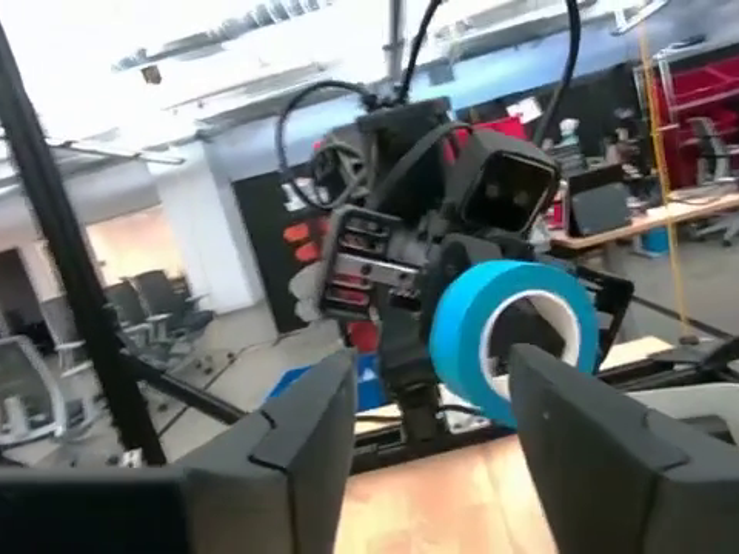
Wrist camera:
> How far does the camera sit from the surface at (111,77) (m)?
I'd estimate 4.161 m.
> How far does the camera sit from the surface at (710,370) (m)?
I'd estimate 0.596 m.
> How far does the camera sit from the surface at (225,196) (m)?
I'd estimate 5.245 m.
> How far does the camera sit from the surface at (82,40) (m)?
I'd estimate 3.658 m.
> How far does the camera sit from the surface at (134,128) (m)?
I'd estimate 4.988 m.
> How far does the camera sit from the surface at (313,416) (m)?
I'd estimate 0.072 m.
